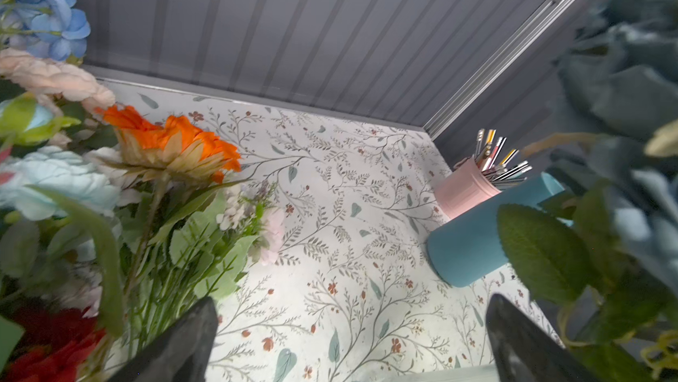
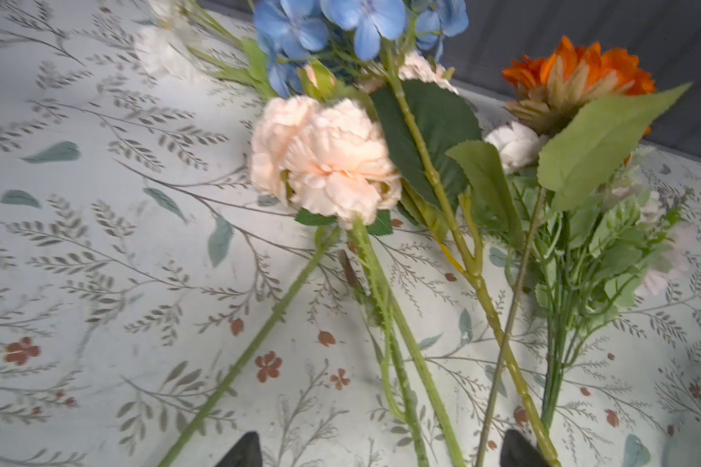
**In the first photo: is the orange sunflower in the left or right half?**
Left

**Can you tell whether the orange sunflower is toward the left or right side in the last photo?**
Right

